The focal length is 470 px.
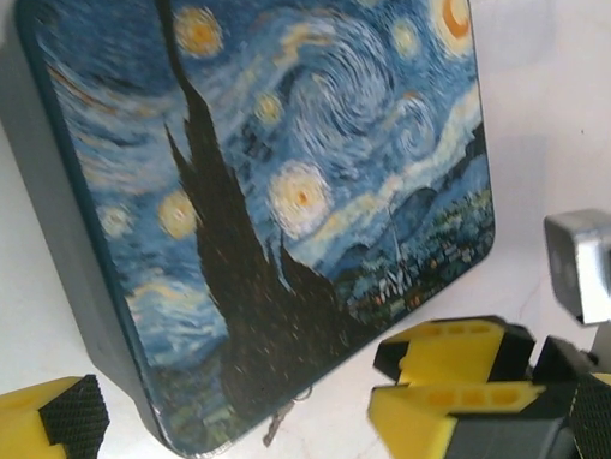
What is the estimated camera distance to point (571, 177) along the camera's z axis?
46.4cm

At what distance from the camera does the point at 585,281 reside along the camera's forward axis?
17.5 cm

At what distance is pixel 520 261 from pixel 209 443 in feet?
1.133

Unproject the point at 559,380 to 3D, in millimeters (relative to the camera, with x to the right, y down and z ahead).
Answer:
(109, 65, 197)

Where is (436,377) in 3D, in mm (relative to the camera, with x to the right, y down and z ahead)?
(65, 74, 233)

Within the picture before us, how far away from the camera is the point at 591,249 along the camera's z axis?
172 mm

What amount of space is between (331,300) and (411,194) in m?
0.054

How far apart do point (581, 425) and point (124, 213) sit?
0.108 metres

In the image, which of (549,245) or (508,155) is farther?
(508,155)

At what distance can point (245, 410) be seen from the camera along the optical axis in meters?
0.138

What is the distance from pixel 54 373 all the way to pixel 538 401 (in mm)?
176

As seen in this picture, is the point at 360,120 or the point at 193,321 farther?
the point at 360,120

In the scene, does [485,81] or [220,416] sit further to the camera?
[485,81]

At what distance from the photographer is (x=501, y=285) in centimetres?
38.2

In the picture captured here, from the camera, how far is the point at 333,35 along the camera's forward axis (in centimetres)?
15.0

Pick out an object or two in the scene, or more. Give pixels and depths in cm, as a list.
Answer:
- rectangular blue-and-yellow Starry Night tin [304,153]: 14.7 cm

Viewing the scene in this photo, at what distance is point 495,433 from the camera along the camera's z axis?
0.160 m

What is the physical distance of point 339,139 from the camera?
15.6 centimetres
